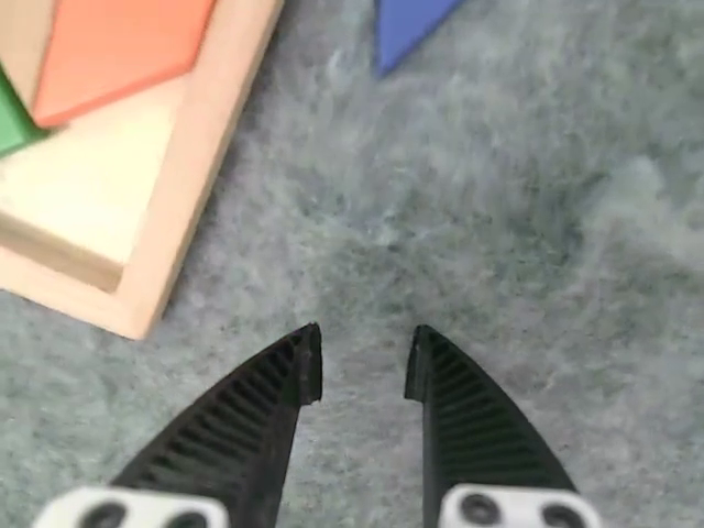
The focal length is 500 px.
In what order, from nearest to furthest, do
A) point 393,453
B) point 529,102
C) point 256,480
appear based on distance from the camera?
point 256,480 < point 529,102 < point 393,453

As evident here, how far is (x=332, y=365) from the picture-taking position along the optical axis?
13.1 centimetres

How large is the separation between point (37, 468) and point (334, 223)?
114mm

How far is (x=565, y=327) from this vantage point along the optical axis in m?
0.125

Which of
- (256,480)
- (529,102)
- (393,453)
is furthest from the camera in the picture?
(393,453)

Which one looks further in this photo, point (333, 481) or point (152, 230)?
point (333, 481)

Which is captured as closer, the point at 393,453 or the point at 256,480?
the point at 256,480

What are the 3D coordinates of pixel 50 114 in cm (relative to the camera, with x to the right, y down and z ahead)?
(-6.0, -2.9, 10.1)

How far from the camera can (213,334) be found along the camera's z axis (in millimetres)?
129

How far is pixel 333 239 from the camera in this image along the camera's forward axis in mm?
119

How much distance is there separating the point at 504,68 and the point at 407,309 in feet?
0.193

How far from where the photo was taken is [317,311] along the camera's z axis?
0.412 ft

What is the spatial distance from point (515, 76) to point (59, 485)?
165 millimetres

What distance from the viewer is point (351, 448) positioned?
0.140 meters

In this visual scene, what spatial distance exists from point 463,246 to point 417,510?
0.082 meters

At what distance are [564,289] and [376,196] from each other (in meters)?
0.052

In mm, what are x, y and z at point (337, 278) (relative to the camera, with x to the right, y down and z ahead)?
(-2, 5, 122)

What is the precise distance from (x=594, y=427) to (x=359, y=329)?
70 mm

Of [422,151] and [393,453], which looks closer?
[422,151]

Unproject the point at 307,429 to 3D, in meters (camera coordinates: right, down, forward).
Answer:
(-0.011, 0.047, 0.138)

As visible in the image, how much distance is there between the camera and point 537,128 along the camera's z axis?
0.110 meters

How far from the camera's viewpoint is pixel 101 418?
138mm

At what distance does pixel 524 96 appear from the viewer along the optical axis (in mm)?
108
